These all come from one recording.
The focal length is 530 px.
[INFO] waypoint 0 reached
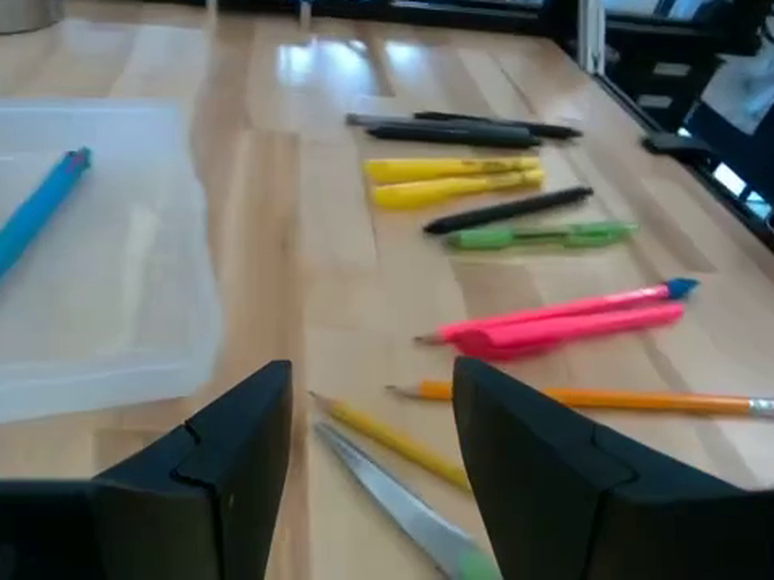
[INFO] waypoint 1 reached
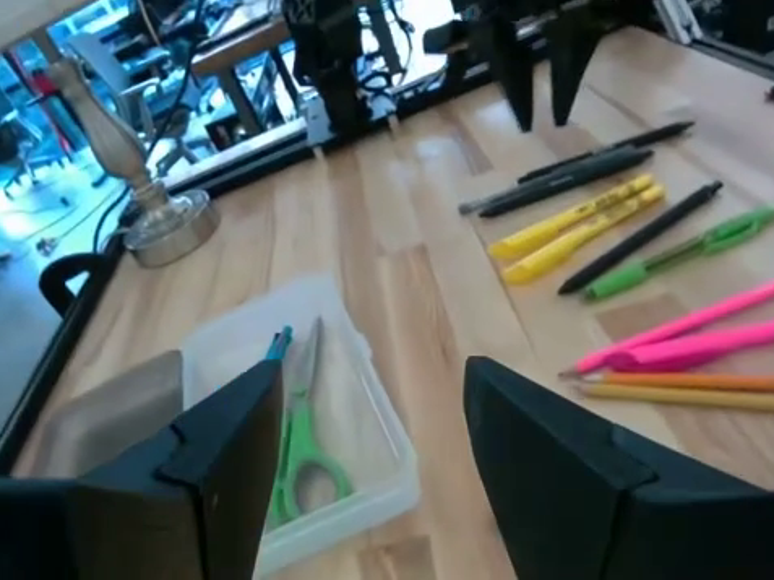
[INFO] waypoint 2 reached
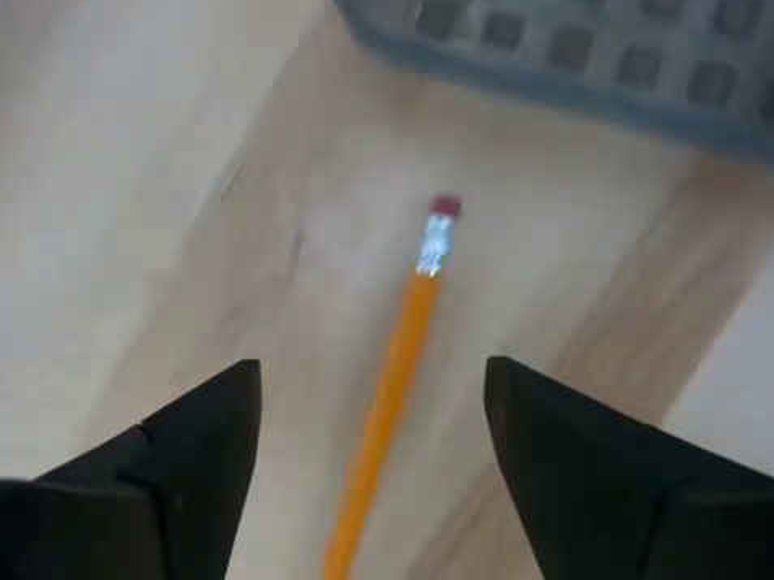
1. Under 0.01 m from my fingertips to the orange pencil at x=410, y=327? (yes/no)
No.
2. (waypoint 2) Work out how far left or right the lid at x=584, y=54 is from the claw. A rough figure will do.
Right by 0.05 m.
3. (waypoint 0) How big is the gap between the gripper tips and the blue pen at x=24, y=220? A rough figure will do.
Approx. 0.24 m.
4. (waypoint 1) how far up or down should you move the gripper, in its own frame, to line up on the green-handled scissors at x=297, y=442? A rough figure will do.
Down by 0.15 m.
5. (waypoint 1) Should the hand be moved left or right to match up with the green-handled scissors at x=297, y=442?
Left.
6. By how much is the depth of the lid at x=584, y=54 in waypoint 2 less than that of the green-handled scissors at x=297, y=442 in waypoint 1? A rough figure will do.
0.20 m.
